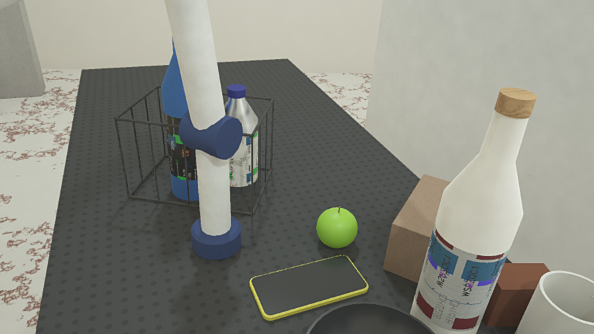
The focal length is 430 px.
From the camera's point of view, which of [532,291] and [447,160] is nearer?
[532,291]

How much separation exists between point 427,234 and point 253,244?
247 mm

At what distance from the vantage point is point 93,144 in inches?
34.30

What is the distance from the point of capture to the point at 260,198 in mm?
734

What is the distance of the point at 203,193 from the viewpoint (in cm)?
56.5

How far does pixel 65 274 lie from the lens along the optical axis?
56.7 cm

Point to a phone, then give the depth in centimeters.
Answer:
(307, 287), 56.0 centimeters

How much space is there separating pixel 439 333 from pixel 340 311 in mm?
112

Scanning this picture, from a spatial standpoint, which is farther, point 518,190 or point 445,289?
point 445,289

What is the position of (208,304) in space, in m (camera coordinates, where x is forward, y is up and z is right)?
(0.538, -0.171, -0.110)

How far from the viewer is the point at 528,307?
47.8 centimetres

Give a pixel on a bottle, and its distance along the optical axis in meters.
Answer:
[475,225], 0.405 meters

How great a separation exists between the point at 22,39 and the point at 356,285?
2.611m

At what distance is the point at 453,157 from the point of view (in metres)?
1.236

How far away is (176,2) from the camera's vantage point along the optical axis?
0.420 metres

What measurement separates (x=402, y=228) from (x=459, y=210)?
0.515 feet

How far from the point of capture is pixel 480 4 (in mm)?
1070

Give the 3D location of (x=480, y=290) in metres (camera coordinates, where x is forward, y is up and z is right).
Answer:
(0.443, -0.126, 0.188)

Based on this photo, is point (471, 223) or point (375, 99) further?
point (375, 99)
